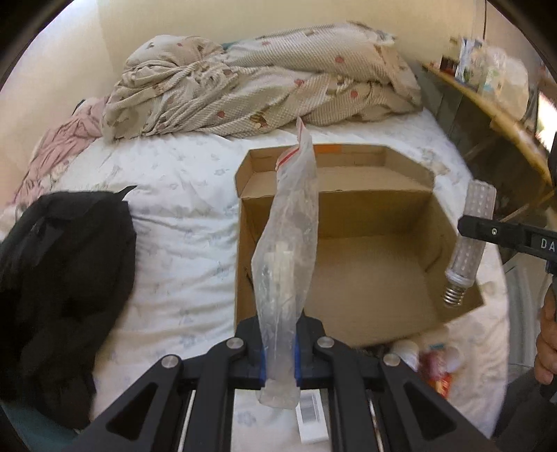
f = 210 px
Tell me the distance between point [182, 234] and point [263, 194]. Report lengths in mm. It comes to 182 millimeters.
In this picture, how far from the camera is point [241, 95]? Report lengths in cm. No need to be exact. 43 centimeters or so.
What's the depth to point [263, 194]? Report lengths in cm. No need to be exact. Close to 27 centimeters.
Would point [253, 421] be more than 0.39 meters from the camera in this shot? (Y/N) N.
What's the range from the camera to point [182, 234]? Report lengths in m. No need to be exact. The depth is 0.36 meters.
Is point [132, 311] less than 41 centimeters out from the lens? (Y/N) Y.
